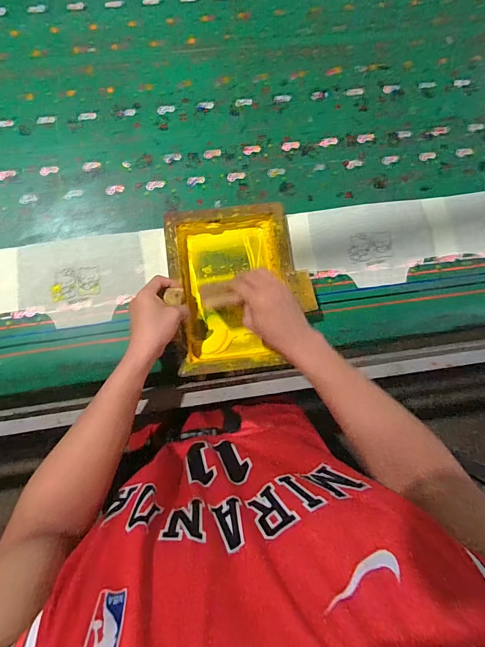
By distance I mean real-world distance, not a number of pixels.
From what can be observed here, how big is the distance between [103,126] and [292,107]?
0.369 meters

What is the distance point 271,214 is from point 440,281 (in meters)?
0.339

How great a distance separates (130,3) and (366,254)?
0.698 m

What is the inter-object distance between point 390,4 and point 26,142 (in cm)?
79.6

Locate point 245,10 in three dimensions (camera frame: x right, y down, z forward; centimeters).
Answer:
(0.9, -65.1, 61.2)

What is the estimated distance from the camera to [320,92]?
2.086 feet

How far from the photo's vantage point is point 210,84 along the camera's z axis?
60.1 cm

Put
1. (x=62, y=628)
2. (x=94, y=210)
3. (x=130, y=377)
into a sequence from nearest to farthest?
(x=62, y=628) → (x=130, y=377) → (x=94, y=210)

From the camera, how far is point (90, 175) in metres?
0.562

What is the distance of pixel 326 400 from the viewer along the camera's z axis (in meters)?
0.490

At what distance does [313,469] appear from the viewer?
0.398 metres

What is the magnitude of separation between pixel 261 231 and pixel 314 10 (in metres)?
0.493

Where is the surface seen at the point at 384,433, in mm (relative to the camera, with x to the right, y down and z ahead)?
(164, 121, 462)

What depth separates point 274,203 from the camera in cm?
58.4

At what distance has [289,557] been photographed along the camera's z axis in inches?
11.12

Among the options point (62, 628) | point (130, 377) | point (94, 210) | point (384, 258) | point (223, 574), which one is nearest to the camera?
point (62, 628)

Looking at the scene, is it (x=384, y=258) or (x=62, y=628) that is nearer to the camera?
(x=62, y=628)

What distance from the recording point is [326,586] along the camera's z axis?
25.8cm

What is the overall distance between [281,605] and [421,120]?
78.3 centimetres

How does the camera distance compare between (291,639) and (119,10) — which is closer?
(291,639)

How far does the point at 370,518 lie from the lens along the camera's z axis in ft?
0.989

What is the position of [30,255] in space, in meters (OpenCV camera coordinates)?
(-0.368, -0.120, 0.540)
